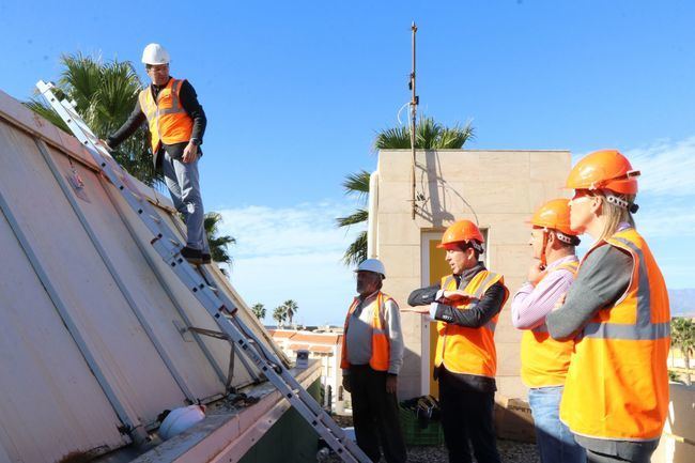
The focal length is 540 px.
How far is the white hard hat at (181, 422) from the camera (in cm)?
246.3
